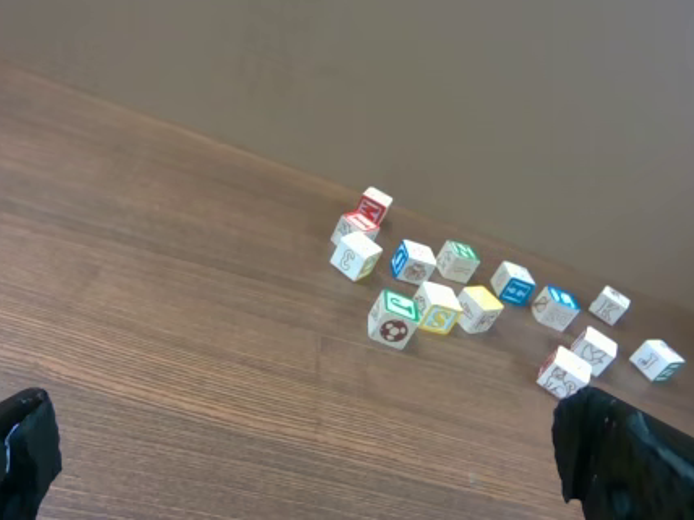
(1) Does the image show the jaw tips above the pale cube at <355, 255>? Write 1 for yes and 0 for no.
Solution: 0
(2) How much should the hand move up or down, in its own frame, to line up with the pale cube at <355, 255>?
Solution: 15.2 centimetres down
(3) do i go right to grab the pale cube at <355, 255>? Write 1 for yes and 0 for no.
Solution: 1
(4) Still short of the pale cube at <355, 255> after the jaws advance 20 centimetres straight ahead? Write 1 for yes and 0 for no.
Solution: 1
